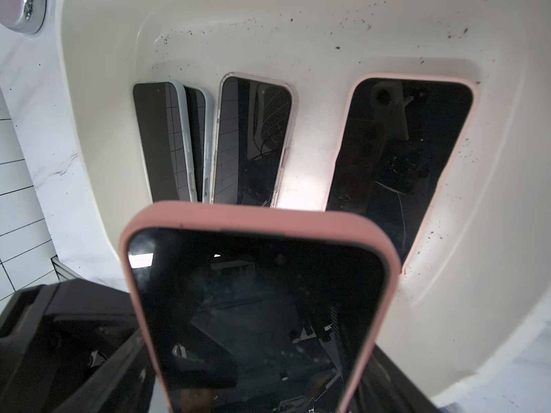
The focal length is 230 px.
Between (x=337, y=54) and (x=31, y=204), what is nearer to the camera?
(x=337, y=54)

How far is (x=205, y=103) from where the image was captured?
0.228 metres

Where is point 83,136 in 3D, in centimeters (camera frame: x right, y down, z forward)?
(-19.9, -6.8, 21.8)

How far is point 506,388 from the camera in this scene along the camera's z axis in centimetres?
22.5

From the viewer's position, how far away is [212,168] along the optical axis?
259 mm

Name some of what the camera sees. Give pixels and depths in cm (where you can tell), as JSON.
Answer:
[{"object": "box", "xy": [322, 35], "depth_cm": 18.0}, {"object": "phone", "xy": [258, 304]}]

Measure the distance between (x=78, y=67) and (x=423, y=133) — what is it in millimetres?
295

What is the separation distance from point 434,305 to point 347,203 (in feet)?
0.324

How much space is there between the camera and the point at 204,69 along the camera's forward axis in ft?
0.733

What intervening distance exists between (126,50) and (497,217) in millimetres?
338

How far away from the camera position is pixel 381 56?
0.563ft

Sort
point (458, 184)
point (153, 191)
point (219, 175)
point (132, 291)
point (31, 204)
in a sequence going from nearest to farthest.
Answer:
point (132, 291), point (458, 184), point (219, 175), point (153, 191), point (31, 204)

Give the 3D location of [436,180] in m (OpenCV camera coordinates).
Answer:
(0.116, -0.018, 0.182)

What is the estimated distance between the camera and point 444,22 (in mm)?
156

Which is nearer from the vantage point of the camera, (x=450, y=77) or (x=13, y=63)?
(x=450, y=77)

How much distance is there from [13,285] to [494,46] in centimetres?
87.9

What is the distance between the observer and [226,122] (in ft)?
0.740

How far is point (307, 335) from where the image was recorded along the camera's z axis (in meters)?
0.073
